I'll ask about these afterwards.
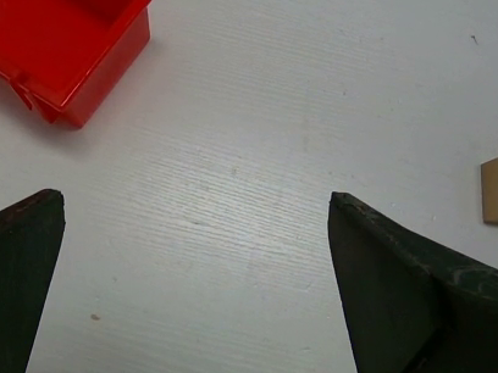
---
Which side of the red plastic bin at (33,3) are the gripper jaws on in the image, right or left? right
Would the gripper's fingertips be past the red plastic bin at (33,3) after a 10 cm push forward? no
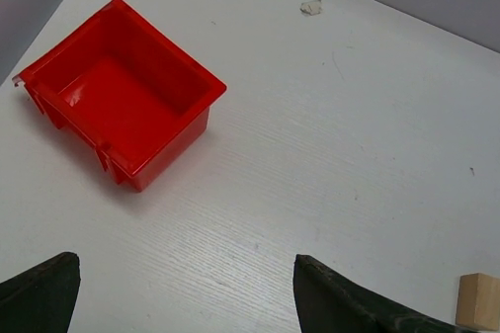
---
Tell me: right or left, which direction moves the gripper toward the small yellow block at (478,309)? right
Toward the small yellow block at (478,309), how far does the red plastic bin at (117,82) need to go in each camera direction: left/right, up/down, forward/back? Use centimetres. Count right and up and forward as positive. [35.1, -23.4, -6.7]
